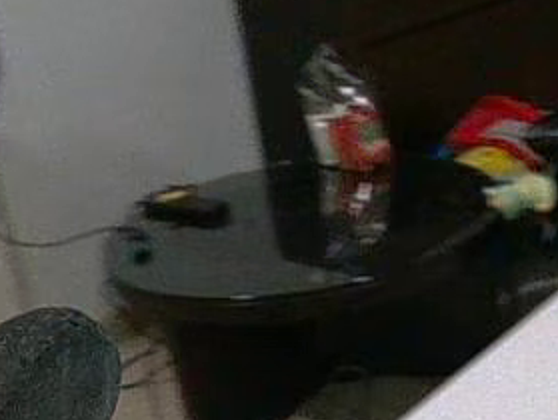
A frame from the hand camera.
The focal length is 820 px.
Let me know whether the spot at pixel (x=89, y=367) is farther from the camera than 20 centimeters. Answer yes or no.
No
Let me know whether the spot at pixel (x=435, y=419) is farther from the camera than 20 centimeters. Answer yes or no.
Yes
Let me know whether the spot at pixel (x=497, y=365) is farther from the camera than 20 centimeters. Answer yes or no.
Yes
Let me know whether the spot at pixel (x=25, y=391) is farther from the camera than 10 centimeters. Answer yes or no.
No
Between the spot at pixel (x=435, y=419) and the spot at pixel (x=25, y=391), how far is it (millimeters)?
375 millimeters
